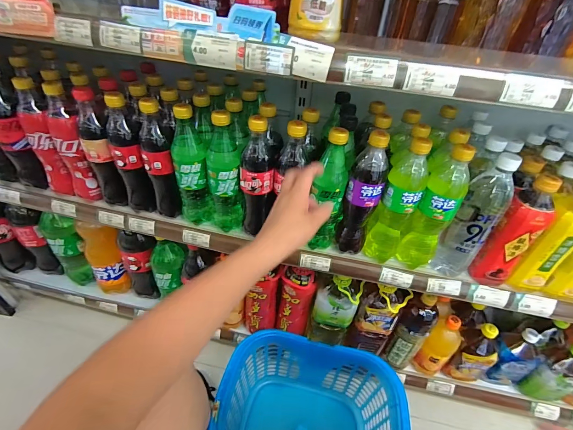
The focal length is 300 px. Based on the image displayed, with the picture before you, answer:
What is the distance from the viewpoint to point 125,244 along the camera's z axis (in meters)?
0.758

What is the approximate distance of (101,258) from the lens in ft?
2.656

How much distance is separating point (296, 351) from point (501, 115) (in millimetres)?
730

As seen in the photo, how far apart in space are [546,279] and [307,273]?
446 mm

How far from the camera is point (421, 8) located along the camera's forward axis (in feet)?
1.093

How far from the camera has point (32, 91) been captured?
1.755ft

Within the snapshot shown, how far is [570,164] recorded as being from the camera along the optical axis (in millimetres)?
488

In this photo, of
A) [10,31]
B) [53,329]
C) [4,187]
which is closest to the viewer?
[10,31]

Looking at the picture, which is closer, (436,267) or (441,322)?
(436,267)

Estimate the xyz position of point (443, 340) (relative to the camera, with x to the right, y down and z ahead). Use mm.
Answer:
(389, 310, 735)

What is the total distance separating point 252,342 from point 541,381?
727 millimetres

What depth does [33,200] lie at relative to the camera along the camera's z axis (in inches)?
26.36

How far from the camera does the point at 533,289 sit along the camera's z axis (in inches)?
21.95

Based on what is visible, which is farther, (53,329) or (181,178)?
(53,329)

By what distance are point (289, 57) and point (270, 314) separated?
2.092ft

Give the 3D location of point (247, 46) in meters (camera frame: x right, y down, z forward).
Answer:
(-0.048, -0.208, 0.366)

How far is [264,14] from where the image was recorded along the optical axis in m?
0.349

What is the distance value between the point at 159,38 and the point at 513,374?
1044 millimetres

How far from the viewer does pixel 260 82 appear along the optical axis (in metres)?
0.606

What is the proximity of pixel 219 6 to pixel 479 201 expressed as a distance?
0.481 meters

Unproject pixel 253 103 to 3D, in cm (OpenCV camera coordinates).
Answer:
(-6.3, -21.1, 56.4)

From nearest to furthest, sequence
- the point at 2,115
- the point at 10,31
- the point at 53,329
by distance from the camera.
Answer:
the point at 10,31 → the point at 2,115 → the point at 53,329

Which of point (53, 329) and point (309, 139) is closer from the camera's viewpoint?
point (309, 139)
